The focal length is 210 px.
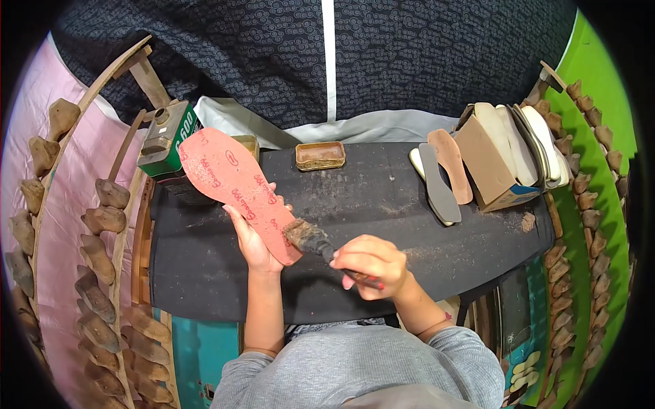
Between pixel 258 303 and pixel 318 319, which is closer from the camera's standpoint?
pixel 258 303

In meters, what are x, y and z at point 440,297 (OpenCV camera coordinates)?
(0.290, 0.224, 0.420)

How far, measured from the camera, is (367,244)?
21.6 cm

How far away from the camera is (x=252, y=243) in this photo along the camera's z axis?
0.882 ft

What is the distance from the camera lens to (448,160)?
0.542 meters

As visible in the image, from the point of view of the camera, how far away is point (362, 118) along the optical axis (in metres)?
0.730

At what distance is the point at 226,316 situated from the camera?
16.44 inches

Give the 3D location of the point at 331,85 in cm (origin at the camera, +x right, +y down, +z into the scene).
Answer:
(2.8, -35.7, 55.7)

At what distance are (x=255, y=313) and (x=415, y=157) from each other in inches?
21.95

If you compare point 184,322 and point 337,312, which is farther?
point 184,322

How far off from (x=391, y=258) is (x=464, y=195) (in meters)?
0.477

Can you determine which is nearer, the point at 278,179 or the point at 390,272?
the point at 390,272

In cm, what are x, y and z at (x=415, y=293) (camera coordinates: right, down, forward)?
(14.0, 13.0, 27.1)

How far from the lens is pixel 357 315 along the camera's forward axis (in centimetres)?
41.6

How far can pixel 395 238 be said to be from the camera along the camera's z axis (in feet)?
1.592

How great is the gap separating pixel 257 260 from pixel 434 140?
0.607 metres

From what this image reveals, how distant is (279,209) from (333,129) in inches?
20.80

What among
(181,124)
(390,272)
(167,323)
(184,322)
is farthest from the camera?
(184,322)

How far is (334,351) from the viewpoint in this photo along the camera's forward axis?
0.230 meters

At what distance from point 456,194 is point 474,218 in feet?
0.300

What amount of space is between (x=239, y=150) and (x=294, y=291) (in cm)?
32.2

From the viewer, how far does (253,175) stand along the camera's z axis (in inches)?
11.13

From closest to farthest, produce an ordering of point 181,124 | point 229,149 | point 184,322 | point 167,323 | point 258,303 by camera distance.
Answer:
point 229,149, point 258,303, point 181,124, point 167,323, point 184,322
